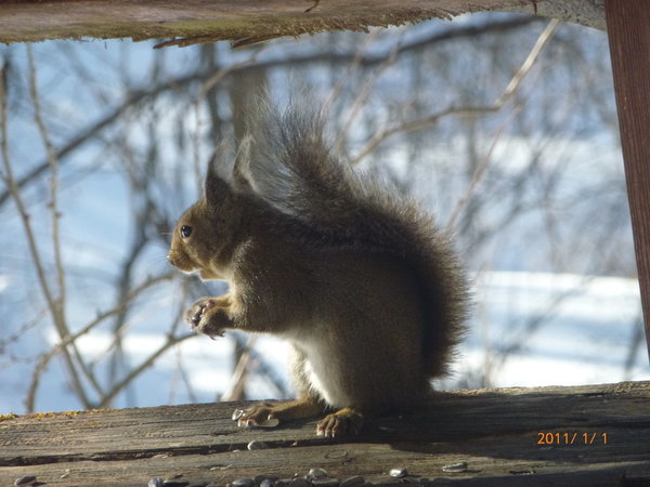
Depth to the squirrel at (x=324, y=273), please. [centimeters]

76.3

